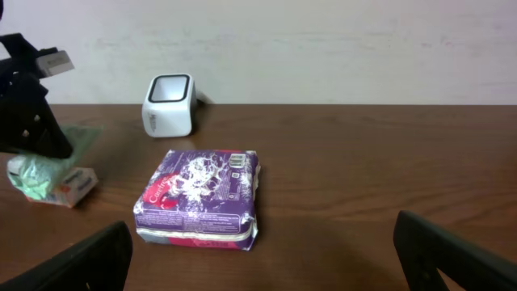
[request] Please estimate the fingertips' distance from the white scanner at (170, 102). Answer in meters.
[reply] about 0.415 m
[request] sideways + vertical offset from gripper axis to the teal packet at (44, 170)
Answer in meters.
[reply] 0.239 m to the left, 0.076 m down
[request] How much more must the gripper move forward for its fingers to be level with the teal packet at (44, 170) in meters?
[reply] about 0.179 m
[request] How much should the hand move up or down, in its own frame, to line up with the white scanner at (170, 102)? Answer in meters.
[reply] 0.054 m down
